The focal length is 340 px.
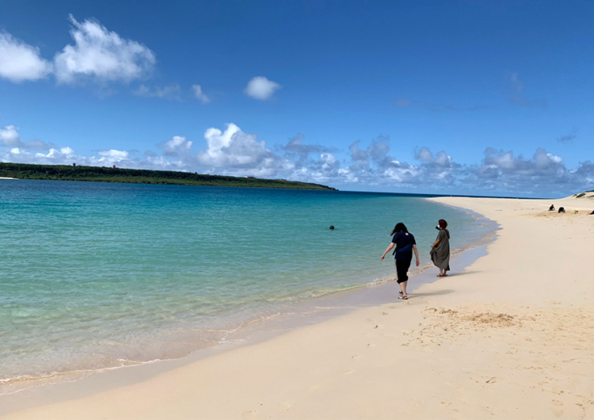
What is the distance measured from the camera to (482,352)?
18.7 ft

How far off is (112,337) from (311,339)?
4103 millimetres

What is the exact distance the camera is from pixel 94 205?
45562 millimetres

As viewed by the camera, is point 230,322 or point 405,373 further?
point 230,322

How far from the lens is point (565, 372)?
491 cm

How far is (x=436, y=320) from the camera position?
7.50 m

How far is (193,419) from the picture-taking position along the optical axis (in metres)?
4.25

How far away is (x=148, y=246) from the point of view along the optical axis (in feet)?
59.0

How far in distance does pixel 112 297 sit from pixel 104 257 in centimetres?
598

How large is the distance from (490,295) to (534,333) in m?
3.18

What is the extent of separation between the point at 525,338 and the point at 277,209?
46.9 meters

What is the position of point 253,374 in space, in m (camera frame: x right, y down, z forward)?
(-0.68, 2.59, 5.39)

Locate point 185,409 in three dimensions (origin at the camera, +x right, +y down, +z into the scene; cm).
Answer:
(-146, 261, 447)

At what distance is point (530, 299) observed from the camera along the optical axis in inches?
347

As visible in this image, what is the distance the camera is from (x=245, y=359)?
6.00 metres

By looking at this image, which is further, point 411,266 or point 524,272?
point 411,266

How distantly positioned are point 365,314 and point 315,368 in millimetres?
3168

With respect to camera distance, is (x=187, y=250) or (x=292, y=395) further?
(x=187, y=250)

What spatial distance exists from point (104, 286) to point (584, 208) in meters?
58.1

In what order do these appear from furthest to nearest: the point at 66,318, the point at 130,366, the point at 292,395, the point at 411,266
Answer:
1. the point at 411,266
2. the point at 66,318
3. the point at 130,366
4. the point at 292,395

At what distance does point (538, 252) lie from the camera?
16.0 metres

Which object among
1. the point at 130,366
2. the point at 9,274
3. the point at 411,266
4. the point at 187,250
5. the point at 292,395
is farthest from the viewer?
the point at 187,250

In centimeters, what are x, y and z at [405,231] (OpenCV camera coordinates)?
(312, 63, 988)
